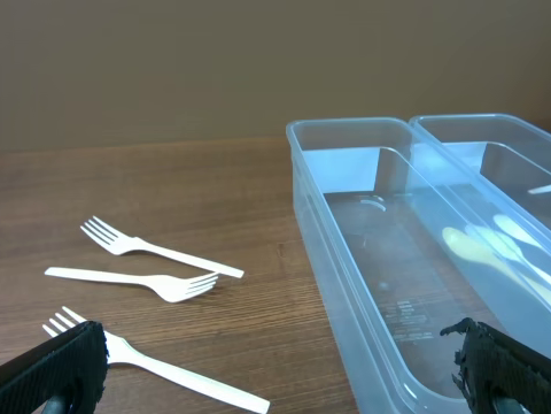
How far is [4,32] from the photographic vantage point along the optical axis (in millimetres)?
476

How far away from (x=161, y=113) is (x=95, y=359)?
0.52 metres

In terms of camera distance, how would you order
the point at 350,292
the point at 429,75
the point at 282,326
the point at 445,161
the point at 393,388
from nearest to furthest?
the point at 393,388, the point at 350,292, the point at 282,326, the point at 445,161, the point at 429,75

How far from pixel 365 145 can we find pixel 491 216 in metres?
0.16

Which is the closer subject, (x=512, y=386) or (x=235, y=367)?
(x=512, y=386)

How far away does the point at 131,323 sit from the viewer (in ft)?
0.97

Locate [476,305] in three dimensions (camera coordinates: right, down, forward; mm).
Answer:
(170, 83, 307)

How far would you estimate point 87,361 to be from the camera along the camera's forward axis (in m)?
0.09

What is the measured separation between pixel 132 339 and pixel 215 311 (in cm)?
6.5

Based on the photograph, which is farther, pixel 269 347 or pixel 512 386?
pixel 269 347

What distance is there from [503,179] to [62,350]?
0.47 m

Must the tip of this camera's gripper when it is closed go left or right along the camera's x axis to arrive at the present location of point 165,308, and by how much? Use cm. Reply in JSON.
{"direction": "left", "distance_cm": 9.3}

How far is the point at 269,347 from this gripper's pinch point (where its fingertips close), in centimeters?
19.6

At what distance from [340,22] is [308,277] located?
38.7 centimetres

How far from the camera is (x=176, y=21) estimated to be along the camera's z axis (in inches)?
19.61

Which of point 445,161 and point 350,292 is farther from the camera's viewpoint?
point 445,161

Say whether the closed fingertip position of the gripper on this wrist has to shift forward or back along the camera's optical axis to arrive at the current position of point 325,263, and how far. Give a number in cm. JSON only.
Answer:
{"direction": "forward", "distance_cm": 18.3}

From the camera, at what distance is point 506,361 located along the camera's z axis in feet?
0.24

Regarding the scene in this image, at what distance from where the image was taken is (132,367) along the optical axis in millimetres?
265

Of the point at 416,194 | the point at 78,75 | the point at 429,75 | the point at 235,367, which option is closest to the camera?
the point at 235,367

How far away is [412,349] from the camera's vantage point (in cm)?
27.3

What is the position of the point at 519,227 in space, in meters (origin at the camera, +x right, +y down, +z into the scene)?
(0.174, 0.014, 0.259)

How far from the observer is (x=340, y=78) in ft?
1.90

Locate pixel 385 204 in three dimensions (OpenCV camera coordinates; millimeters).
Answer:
(129, -3, 434)

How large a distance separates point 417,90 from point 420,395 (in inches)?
22.33

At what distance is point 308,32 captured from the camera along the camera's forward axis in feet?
1.75

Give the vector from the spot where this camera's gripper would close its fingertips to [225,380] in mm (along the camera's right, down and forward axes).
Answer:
(-36, 85, 161)
